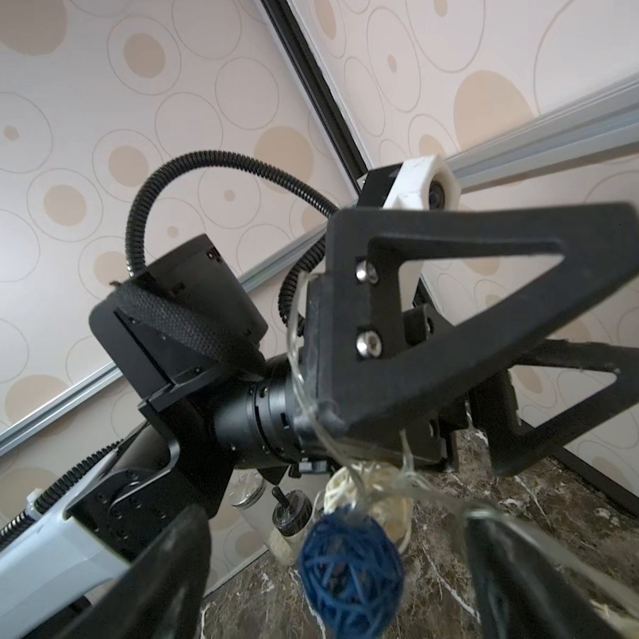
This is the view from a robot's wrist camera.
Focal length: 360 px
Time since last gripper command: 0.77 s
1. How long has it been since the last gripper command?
It has been 0.77 s since the last gripper command.
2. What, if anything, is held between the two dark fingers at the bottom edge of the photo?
Nothing is clearly gripped between those fingers, which are spread apart.
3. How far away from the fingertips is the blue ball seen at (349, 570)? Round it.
Something like 0.01 m.
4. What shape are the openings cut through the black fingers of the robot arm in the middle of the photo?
The openings are roughly triangular.
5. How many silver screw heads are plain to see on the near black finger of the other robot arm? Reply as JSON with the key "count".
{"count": 2}
